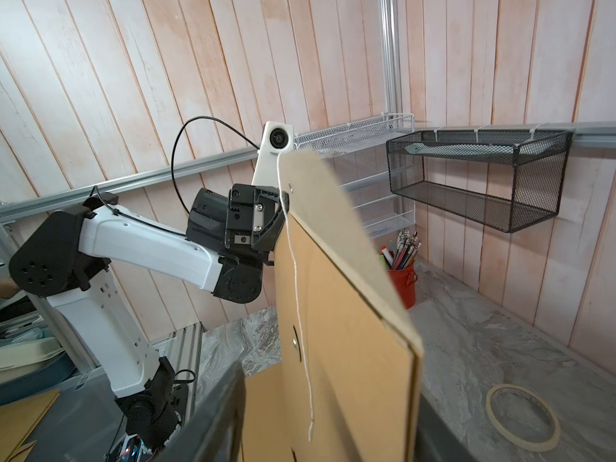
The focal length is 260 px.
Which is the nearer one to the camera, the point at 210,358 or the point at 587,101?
the point at 587,101

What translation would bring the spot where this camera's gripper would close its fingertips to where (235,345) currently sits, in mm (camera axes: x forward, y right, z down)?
(601, -197, 233)

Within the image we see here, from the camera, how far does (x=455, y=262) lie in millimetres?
744

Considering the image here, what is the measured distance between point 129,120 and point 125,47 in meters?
0.145

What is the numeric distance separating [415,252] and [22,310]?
3.972ft

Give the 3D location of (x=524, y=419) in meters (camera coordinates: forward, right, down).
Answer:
(0.399, 0.342, 0.276)

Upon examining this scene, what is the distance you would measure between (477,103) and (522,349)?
487 millimetres

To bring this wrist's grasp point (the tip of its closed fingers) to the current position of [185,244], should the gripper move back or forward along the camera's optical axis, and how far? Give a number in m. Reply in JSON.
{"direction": "forward", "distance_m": 0.257}

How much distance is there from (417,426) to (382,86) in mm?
874

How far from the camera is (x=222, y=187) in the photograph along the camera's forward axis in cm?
71.9

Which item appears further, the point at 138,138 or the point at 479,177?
the point at 138,138

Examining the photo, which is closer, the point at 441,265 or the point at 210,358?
the point at 210,358

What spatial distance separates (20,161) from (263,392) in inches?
28.05

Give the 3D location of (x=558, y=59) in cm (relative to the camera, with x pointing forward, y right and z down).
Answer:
(41.4, 41.7, -26.6)

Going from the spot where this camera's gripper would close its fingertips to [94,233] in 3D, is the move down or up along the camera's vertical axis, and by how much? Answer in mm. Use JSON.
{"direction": "up", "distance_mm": 46}

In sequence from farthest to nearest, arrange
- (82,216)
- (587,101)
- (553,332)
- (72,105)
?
(72,105)
(553,332)
(587,101)
(82,216)

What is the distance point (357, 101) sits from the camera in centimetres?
77.0

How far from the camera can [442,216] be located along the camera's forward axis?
0.748 metres

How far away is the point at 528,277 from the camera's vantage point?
55.4 centimetres

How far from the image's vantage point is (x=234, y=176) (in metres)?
0.721

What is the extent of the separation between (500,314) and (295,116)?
69.5 centimetres

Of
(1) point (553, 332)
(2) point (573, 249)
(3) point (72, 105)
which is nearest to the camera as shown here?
(2) point (573, 249)

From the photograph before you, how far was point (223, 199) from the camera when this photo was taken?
0.356 m

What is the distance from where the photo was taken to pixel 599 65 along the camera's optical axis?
0.372m

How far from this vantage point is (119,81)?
23.56 inches

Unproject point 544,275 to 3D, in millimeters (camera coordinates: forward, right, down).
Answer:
(521, 491, 86)

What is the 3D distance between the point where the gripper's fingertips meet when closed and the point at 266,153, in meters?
0.257
